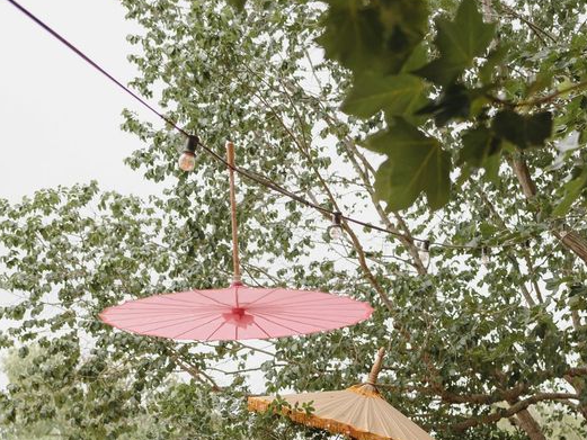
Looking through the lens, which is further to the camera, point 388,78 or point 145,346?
point 145,346

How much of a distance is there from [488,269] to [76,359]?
107 inches

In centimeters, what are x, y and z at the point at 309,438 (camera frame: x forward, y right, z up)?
(497, 10, -142)

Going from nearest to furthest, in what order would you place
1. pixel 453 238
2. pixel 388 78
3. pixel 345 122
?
pixel 388 78
pixel 453 238
pixel 345 122

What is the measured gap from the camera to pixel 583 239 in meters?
4.85

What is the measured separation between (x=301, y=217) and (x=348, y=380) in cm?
113

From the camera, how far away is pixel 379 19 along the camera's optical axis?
412 millimetres

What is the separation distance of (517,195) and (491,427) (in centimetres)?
189

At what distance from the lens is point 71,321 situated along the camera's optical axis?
192 inches

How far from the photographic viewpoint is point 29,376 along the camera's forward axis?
5.19 m

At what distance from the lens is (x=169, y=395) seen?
5.05m

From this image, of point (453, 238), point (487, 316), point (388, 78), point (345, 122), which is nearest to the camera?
point (388, 78)

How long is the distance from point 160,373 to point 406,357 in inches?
61.2

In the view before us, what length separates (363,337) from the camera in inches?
192

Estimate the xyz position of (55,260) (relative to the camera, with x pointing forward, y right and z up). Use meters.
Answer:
(5.09, -1.59, -0.27)

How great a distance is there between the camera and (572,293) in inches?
87.9

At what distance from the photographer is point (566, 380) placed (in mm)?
5342

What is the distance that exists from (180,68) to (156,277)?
1.54m

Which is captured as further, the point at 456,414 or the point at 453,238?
the point at 456,414

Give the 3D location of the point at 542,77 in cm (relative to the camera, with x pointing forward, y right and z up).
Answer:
(48, 16, 9)

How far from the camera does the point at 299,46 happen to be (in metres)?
4.85

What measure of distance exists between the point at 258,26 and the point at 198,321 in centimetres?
242
